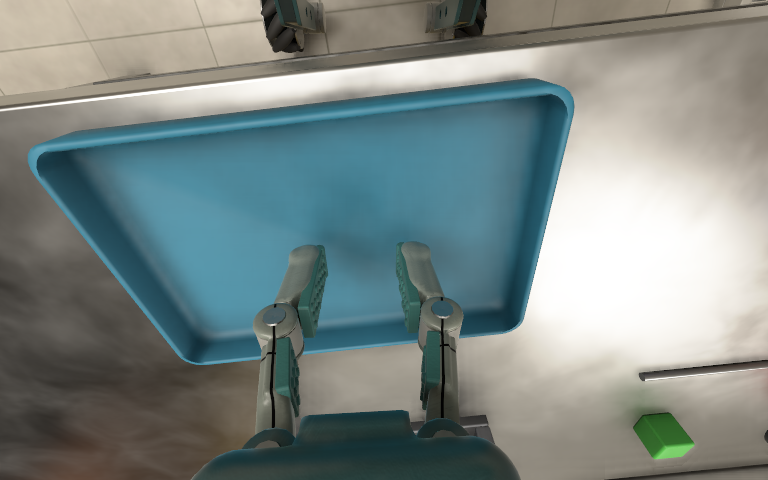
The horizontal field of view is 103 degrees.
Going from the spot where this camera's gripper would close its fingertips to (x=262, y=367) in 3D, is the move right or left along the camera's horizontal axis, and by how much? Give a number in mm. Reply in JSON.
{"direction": "left", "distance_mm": 24}

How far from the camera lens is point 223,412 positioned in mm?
231

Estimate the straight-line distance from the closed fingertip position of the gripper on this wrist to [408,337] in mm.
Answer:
63

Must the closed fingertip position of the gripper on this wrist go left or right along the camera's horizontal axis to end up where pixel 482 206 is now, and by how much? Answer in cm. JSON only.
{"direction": "right", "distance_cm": 5.3}

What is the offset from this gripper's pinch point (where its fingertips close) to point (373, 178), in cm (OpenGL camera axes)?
(0.4, 3.9, -0.8)

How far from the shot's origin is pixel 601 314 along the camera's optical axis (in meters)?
0.188

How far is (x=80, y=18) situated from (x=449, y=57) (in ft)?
3.676

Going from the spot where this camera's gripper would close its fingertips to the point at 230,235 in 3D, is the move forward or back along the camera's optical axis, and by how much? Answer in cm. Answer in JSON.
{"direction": "forward", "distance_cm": 2.0}

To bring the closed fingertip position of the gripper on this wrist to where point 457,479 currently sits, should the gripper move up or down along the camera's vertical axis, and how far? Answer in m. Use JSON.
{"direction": "down", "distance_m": 0.024}

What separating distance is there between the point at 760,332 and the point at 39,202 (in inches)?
16.26

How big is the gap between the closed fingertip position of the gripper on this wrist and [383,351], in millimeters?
99

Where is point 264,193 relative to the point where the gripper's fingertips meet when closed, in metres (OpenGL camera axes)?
(-0.041, 0.033, -0.009)

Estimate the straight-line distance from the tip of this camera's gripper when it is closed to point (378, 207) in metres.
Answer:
0.033

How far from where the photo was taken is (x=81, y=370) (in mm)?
194

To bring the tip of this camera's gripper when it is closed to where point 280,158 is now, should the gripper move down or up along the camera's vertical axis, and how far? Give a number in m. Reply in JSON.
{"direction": "up", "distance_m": 0.045}

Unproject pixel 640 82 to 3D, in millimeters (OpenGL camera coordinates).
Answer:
(95, 58, -114)

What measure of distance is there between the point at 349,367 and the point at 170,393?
4.99 inches

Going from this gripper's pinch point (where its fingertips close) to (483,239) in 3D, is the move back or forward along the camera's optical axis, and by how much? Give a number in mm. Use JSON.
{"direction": "forward", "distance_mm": 28}

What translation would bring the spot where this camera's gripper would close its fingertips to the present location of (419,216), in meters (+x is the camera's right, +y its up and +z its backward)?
(0.025, 0.024, -0.019)

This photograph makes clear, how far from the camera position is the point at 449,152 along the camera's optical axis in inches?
4.81
